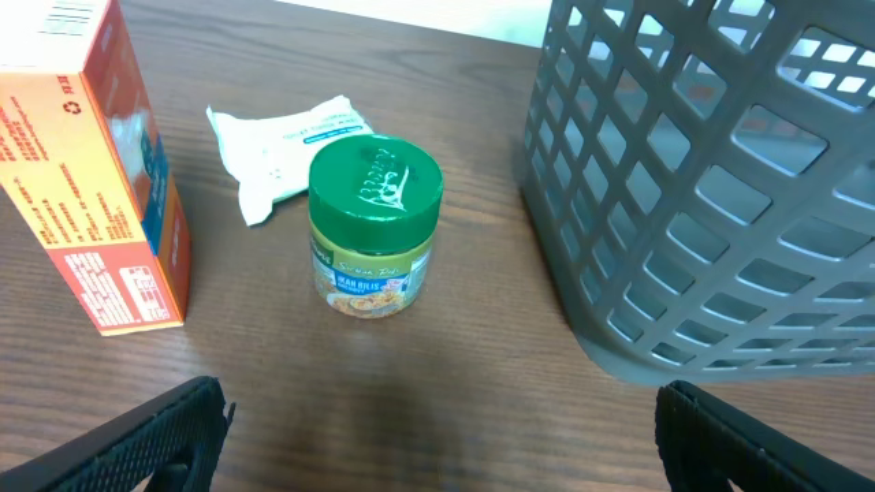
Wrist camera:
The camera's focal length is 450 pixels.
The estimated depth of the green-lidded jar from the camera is 8.5 inches.
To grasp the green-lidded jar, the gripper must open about 2.4 inches.
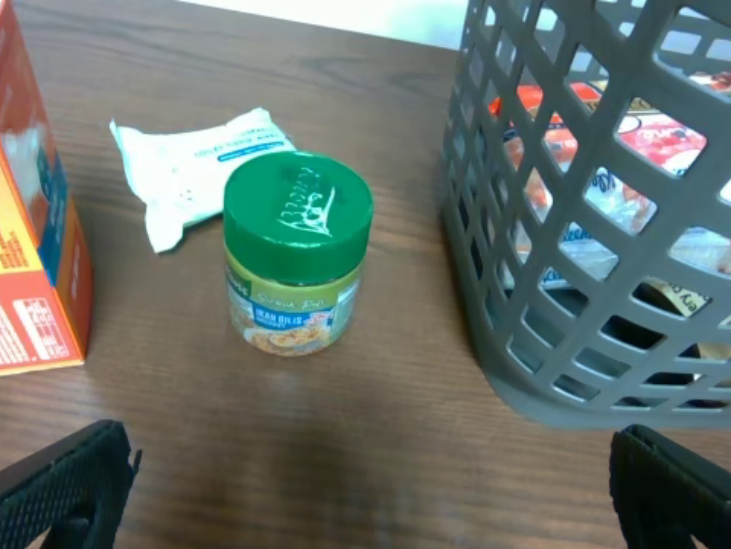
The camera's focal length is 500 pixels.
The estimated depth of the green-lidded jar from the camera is 8.5 inches.
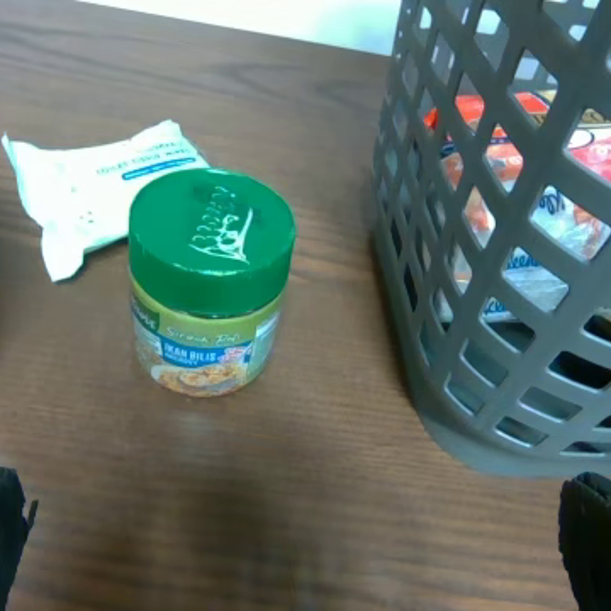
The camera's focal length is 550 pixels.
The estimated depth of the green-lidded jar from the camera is 8.5 inches.
